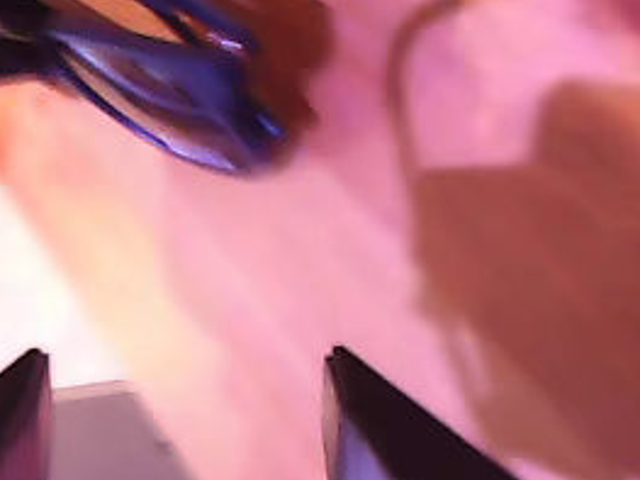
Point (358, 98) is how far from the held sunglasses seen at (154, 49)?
roughly 4.3 centimetres

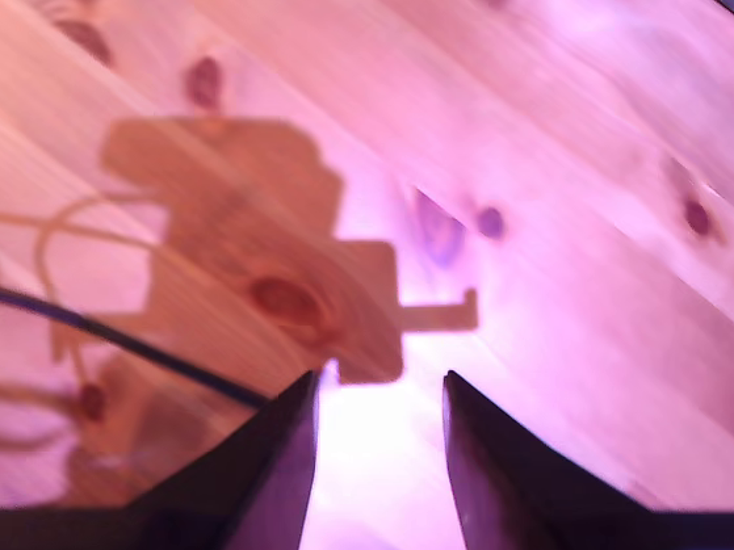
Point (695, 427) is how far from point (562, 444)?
roughly 6.9 centimetres

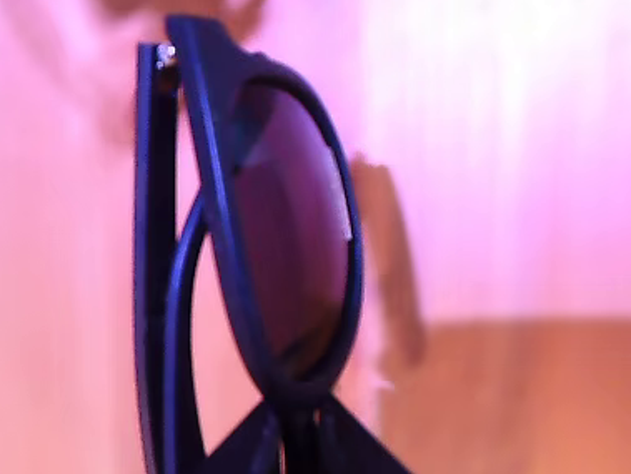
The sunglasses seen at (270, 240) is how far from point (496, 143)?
roughly 9.6 centimetres

